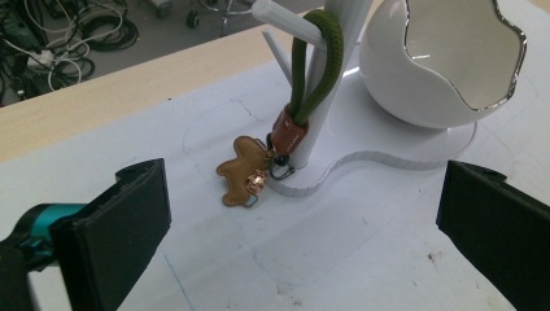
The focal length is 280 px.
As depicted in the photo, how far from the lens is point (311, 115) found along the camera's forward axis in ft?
0.591

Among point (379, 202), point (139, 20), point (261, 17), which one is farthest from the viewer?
point (139, 20)

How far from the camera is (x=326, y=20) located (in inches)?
4.71

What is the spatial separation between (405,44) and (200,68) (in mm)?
215

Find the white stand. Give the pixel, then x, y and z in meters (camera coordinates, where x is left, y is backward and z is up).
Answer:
[339,44], at (-0.028, -0.125, 0.049)

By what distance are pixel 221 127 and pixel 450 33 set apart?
0.242m

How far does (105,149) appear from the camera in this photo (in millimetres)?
237

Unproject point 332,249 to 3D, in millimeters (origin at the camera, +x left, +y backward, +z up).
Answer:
(-45, -218, -73)

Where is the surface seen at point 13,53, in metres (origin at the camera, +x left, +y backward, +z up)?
(0.967, -1.035, 0.377)

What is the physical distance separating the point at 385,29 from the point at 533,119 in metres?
0.244

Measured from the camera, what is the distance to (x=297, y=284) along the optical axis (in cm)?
20.2

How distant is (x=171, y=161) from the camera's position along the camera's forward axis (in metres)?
0.240

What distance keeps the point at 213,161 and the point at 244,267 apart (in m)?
0.092

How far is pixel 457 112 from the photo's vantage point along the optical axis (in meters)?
0.218

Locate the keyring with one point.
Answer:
(286, 132)

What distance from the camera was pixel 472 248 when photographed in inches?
3.17

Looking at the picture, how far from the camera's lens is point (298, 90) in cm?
15.9

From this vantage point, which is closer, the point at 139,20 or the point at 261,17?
the point at 261,17

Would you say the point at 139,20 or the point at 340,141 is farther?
the point at 139,20
